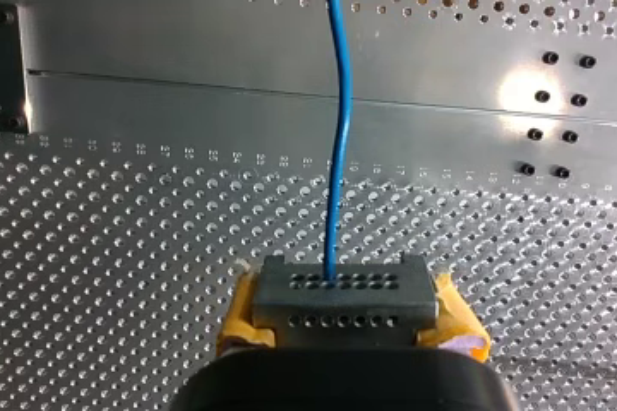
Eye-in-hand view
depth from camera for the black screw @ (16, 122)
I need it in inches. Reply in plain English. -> The image puts the black screw @ (16, 122) at a depth of 16.6in.
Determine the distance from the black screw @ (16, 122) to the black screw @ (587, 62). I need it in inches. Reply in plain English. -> The direct distance between the black screw @ (16, 122) and the black screw @ (587, 62) works out to 18.1in.
